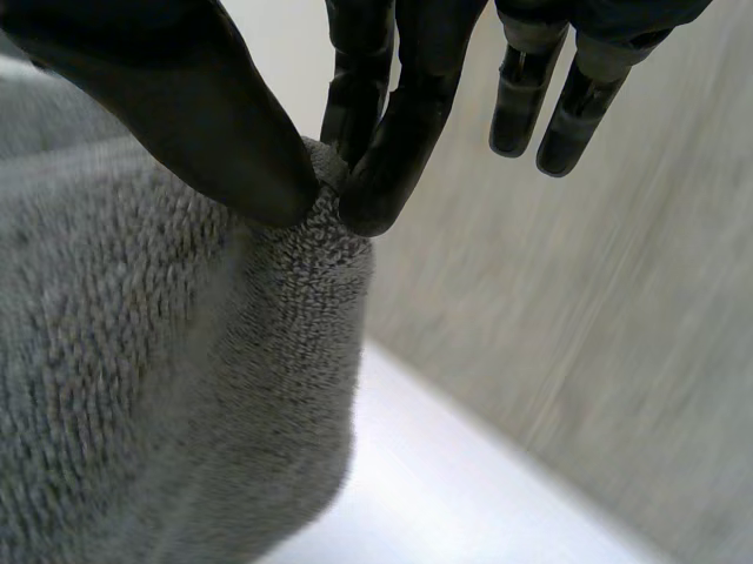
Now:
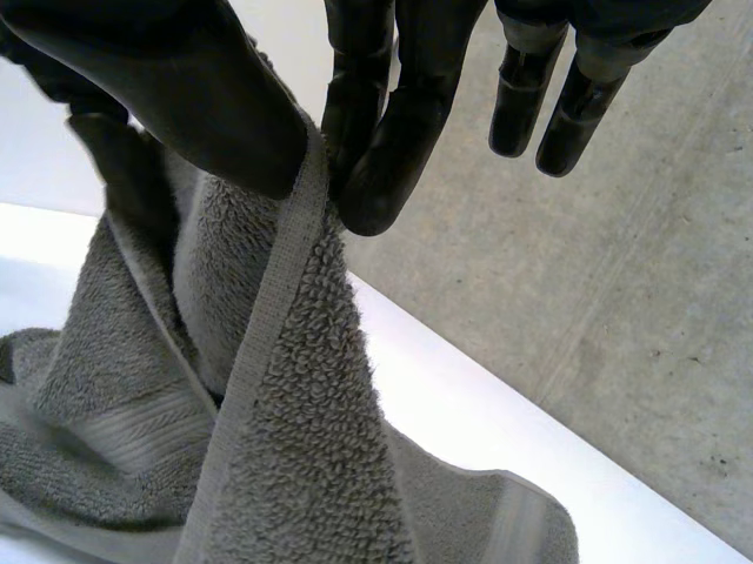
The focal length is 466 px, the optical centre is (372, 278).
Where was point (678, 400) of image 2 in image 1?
[668, 451]
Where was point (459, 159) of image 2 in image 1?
[432, 196]
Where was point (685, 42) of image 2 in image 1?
[649, 71]
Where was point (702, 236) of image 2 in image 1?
[682, 271]
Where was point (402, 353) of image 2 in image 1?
[372, 404]
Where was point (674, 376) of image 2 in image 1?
[663, 424]
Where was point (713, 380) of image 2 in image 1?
[704, 428]
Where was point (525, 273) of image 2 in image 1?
[502, 313]
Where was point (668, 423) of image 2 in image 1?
[660, 477]
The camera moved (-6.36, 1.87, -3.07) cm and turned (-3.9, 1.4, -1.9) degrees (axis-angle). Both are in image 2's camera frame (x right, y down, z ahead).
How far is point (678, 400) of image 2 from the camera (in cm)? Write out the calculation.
Same point in image 1: (668, 451)
Lens distortion: small
Without the rotation = (668, 451) rotated by (3.9, -1.4, 1.9) degrees = (641, 423)
Disparity in x = 641 - 678 = -37 px
Pixels from centre = 641 - 372 = 269 px
Depth = (focal length · move right - pixels from centre · move ahead) / disparity = (466 · (-6.36) - 269 · (-3.07)) / (-37) = (-2963.76 - (-825.83)) / (-37) = -2137.93 / (-37) = 57.8 cm
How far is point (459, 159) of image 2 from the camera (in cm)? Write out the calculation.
Same point in image 1: (432, 196)
Lens distortion: small
Without the rotation = (432, 196) rotated by (3.9, -1.4, 1.9) degrees = (424, 165)
Disparity in x = 424 - 459 = -35 px
Pixels from centre = 424 - 372 = 52 px
Depth = (focal length · move right - pixels from centre · move ahead) / disparity = (466 · (-6.36) - 52 · (-3.07)) / (-35) = (-2963.76 - (-159.64)) / (-35) = -2804.12 / (-35) = 80.1 cm
